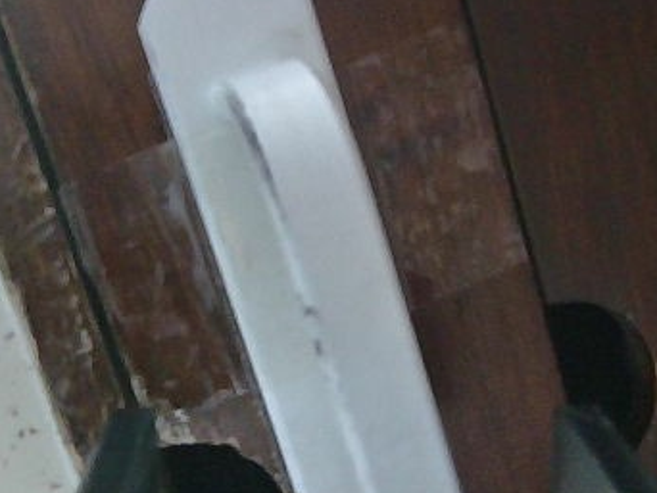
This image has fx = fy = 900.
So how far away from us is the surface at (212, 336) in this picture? Close to 16.0 cm.
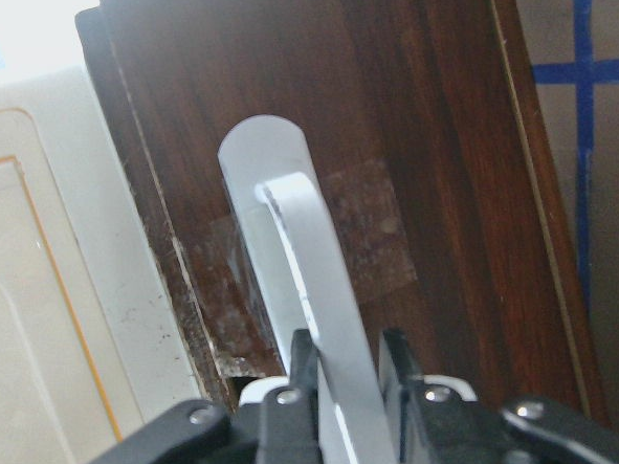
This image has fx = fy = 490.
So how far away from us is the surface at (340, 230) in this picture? Close to 23.0 cm.
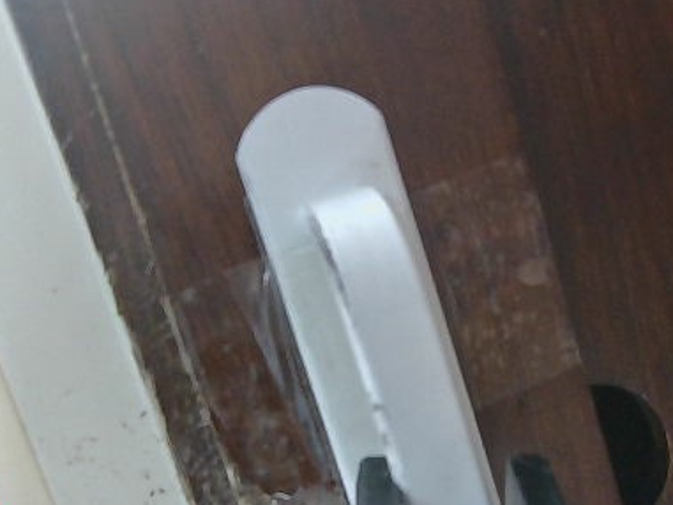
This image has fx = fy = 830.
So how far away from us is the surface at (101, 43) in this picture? Close to 17.5 cm.
